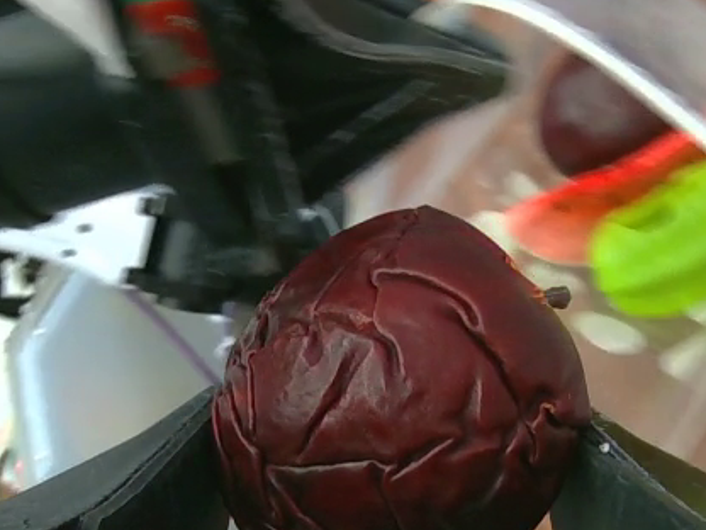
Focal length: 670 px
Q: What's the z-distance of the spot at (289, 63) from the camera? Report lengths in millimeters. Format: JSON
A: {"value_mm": 154}
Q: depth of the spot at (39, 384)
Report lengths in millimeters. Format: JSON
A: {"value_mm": 909}
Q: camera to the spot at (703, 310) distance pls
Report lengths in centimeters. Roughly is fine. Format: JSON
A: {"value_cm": 30}
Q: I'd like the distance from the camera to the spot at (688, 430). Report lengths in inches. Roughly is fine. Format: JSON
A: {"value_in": 13}
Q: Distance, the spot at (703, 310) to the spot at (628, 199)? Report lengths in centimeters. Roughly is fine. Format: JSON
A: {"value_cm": 6}
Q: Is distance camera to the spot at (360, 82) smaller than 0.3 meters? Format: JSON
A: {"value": true}
